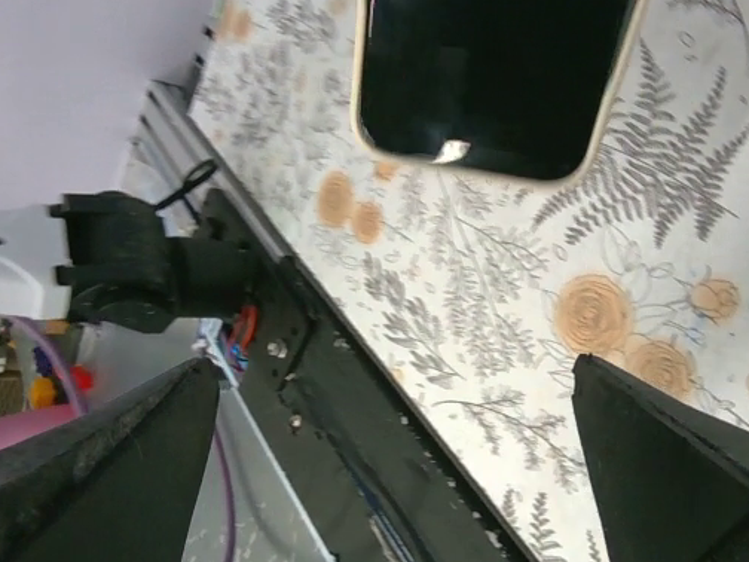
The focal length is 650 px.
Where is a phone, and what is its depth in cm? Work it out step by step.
Location: (498, 2)
Endpoints: (355, 38), (618, 54)
Span in pixels = √((618 - 355)² + (54 - 38)²) = 263 px
True span ≈ 7.3 cm
Distance from the camera = focal length · true span / span in pixels = 650 · 7.3 / 263 = 18.0 cm
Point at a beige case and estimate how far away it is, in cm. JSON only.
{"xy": [611, 94], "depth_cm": 17.8}
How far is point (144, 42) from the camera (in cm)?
67.6
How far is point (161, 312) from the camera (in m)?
0.45
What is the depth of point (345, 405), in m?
0.43
